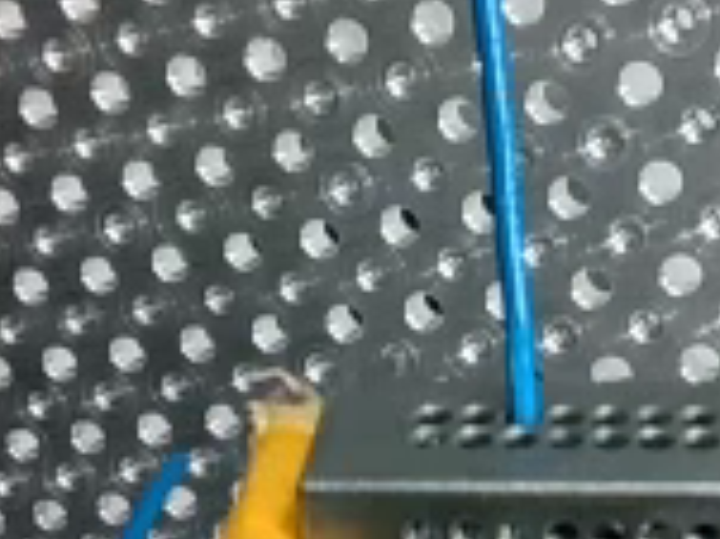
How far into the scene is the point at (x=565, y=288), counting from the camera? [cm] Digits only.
30.5

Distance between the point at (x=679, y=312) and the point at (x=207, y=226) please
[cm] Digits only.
11.2

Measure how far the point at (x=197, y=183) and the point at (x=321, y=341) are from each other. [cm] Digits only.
4.5

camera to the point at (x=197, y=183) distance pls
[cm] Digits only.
33.5

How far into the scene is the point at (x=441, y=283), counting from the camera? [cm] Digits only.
31.7

